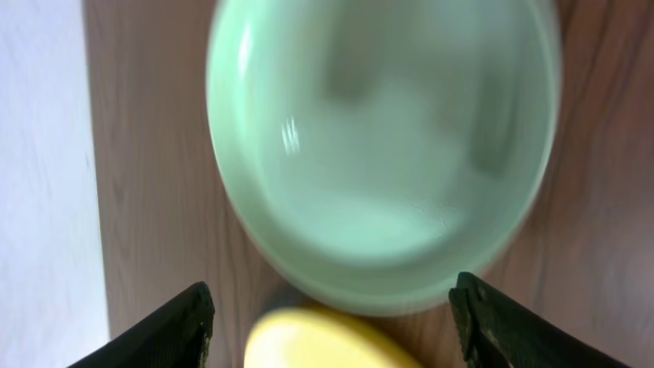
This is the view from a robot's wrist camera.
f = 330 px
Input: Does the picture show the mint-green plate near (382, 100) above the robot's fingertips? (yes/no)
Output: Yes
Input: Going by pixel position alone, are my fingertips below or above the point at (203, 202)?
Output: Below
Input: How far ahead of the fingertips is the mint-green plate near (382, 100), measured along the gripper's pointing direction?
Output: 3.1 in
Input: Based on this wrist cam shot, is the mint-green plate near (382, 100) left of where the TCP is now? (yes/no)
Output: No
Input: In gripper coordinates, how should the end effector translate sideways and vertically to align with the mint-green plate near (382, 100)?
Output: Right by 1.0 in, up by 1.7 in
